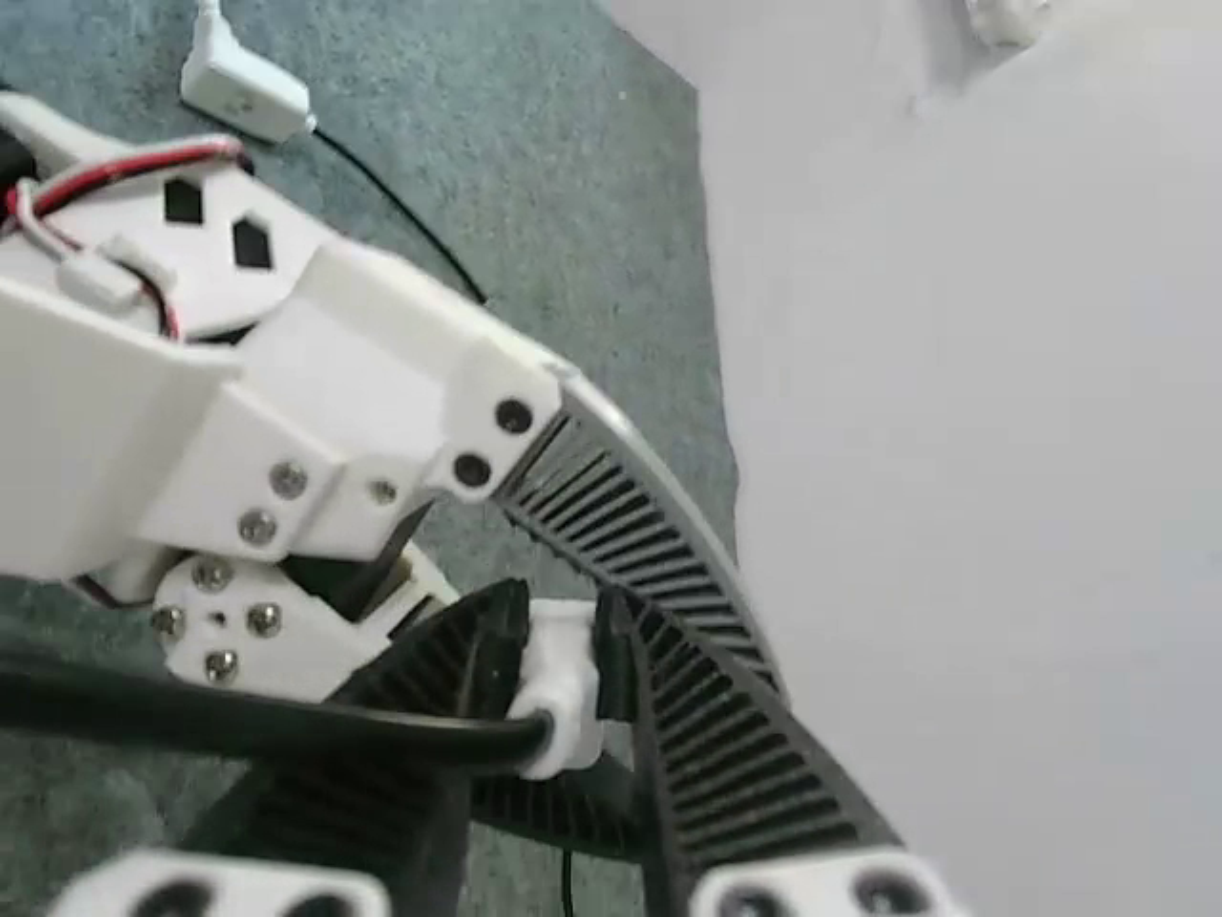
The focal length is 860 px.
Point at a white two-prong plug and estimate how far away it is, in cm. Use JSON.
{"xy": [558, 682], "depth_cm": 11.9}
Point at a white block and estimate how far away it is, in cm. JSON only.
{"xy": [241, 81], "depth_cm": 37.9}
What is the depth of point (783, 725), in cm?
10.2
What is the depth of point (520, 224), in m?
0.537
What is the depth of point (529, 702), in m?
0.116
